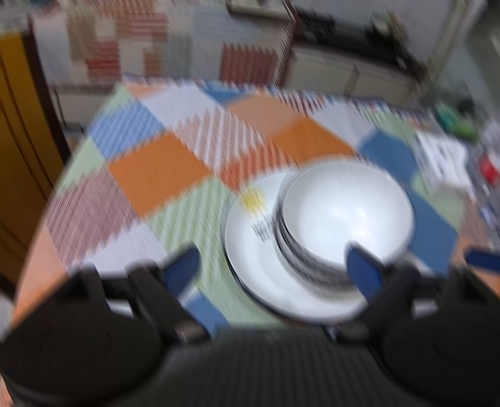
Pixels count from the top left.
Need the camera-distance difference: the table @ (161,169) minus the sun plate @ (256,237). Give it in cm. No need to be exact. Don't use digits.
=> eight centimetres
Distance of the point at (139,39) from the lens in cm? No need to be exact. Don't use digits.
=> one hundred six centimetres
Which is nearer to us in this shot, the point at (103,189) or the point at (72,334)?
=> the point at (72,334)
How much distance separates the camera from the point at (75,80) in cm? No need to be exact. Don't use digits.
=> one hundred sixteen centimetres
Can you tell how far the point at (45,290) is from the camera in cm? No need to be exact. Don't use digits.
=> twenty-five centimetres
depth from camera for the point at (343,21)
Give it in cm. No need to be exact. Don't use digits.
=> one hundred thirty-four centimetres
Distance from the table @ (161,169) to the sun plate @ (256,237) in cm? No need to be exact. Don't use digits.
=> eighteen centimetres
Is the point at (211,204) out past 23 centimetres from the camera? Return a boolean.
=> true
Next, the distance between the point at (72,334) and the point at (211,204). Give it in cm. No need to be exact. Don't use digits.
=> thirty-two centimetres
